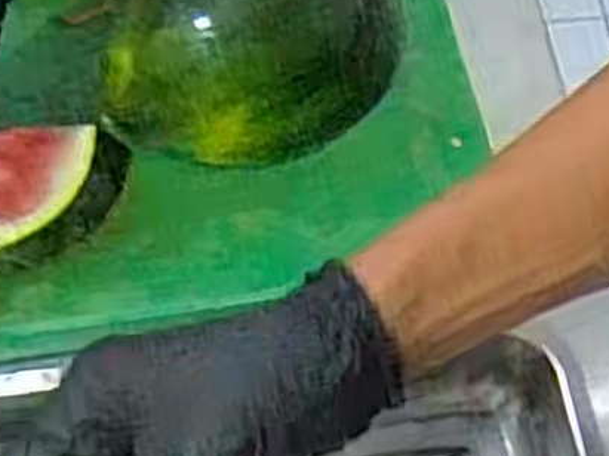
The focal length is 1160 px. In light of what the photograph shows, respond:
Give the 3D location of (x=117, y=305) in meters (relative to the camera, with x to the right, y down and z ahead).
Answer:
(-0.102, 0.042, 0.632)

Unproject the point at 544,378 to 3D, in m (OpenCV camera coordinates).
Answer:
(0.122, 0.076, 0.580)

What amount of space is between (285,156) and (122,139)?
0.095 meters

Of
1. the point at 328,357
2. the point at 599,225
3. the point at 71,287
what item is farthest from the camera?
the point at 71,287

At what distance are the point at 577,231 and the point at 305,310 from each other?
0.102m

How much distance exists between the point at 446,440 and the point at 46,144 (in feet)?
0.943

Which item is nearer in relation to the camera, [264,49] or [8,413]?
[8,413]

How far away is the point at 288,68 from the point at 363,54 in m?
0.052

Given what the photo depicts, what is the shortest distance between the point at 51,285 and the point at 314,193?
6.22 inches

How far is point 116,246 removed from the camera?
2.140 ft

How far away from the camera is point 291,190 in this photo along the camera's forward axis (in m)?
0.672

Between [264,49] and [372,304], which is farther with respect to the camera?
[264,49]

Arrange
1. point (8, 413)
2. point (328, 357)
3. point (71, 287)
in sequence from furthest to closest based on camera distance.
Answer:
point (71, 287) > point (8, 413) > point (328, 357)

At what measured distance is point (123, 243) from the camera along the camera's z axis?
653 mm

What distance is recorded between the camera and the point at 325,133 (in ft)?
2.260

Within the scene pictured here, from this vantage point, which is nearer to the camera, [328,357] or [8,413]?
[328,357]

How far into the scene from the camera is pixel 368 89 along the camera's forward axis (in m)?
0.700

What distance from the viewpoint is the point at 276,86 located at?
2.204 feet

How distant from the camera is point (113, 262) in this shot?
64.8cm

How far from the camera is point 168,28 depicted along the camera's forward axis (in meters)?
0.647

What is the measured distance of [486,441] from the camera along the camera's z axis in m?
0.596

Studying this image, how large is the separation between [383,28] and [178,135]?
142 mm

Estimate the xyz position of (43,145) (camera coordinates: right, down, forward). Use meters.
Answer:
(-0.152, -0.048, 0.679)
